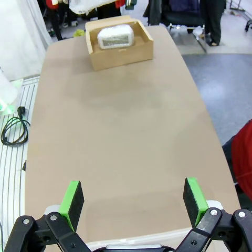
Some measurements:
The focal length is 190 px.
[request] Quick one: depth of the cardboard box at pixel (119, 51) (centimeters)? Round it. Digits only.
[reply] 67
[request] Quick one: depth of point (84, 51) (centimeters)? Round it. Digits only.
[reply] 80
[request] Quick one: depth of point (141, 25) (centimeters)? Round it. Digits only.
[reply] 73
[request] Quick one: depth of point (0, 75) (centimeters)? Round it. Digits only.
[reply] 74
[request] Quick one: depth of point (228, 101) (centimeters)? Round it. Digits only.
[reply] 172
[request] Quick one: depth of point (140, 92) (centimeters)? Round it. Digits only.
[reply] 65
